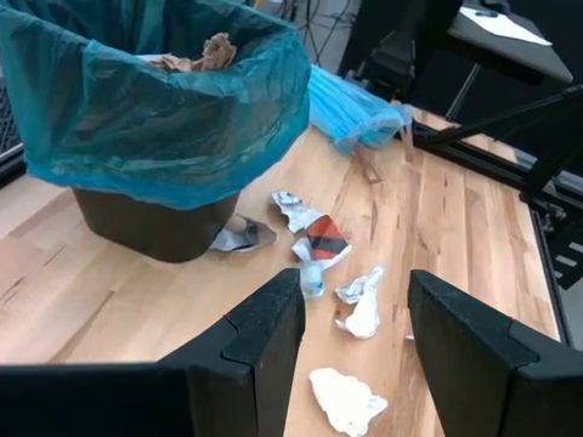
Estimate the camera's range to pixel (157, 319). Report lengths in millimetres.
404 millimetres
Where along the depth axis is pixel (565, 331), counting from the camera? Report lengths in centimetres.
53.2 centimetres
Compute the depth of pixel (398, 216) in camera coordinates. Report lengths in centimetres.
62.2 centimetres
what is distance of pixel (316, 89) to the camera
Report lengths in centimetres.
74.3 centimetres
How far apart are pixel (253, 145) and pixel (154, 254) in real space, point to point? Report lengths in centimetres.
18.9 centimetres
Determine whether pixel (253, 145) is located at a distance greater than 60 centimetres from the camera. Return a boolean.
false
